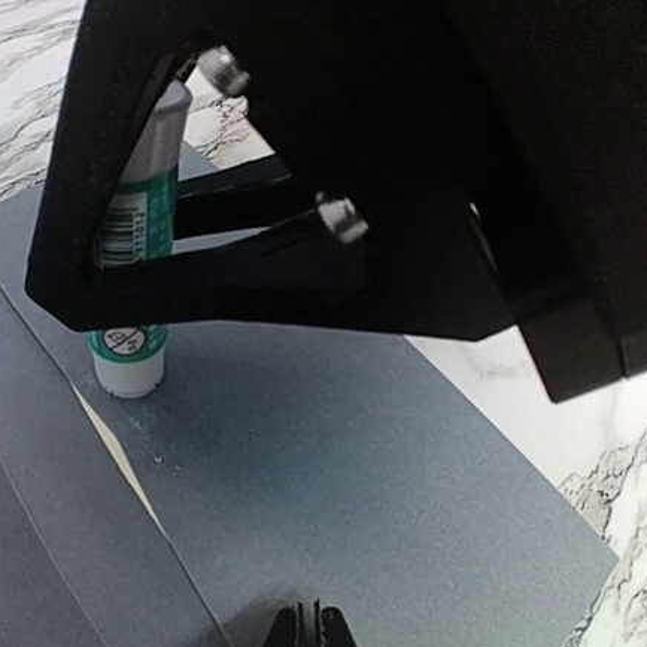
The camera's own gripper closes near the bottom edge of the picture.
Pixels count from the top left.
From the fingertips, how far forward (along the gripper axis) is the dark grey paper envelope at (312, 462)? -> Approx. 3.5 cm.
